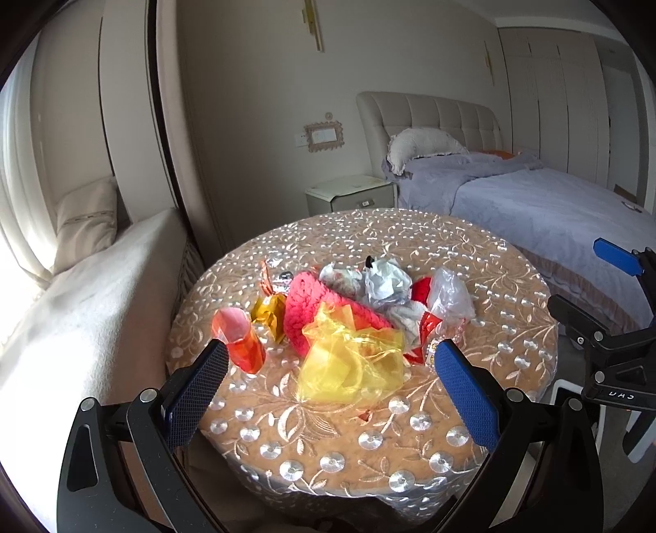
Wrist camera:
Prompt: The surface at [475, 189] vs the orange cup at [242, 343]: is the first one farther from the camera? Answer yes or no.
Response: yes

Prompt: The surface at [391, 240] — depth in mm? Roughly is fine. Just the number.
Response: 613

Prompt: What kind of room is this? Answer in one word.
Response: Bedroom

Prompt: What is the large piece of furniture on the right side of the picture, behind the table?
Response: A bed

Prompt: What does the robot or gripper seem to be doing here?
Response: It seems to be picking up or clearing a pile of mixed items from a table.

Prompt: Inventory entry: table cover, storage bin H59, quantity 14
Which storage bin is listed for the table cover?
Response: Bin H59

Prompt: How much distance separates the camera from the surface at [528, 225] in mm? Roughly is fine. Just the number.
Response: 812

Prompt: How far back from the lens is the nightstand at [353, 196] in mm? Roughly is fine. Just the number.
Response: 1414

